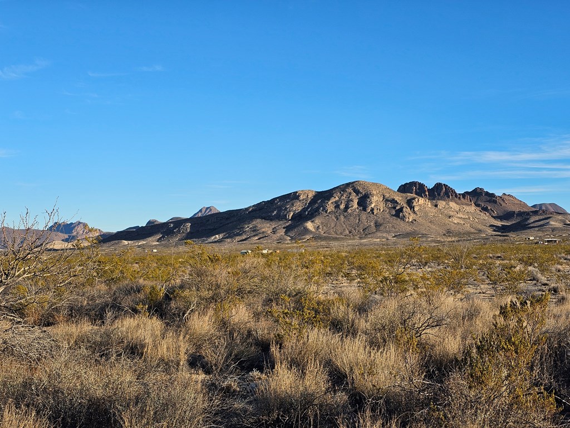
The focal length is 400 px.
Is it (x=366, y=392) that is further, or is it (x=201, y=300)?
(x=201, y=300)

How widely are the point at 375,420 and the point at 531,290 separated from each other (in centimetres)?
1364

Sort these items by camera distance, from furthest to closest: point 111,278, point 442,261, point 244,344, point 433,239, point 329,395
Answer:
1. point 433,239
2. point 442,261
3. point 111,278
4. point 244,344
5. point 329,395

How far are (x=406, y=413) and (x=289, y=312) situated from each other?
3578 millimetres

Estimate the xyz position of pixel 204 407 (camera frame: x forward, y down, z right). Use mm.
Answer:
(4004, 1940, -809)

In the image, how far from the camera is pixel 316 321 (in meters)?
7.07

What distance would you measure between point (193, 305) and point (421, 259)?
881 inches

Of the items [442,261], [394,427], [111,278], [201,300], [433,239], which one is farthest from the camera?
[433,239]

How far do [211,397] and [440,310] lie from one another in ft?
18.9

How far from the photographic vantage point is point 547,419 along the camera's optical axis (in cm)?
354

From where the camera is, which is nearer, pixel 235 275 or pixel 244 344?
pixel 244 344

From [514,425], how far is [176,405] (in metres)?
2.88

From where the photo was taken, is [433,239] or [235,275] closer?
[235,275]

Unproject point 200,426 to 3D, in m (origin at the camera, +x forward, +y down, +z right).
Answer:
(3.59, 1.91, -0.77)

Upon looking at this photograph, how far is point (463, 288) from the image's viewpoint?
13.6 m

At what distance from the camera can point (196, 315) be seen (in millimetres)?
7727

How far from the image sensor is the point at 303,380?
454cm

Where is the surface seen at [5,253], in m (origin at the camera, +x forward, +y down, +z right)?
(5.68, 0.56, -3.98)

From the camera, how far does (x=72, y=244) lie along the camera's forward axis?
24.1 feet

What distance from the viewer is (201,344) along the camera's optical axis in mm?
6539

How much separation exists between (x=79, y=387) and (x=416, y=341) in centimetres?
428

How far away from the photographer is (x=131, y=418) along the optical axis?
344cm

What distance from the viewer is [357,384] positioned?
459cm
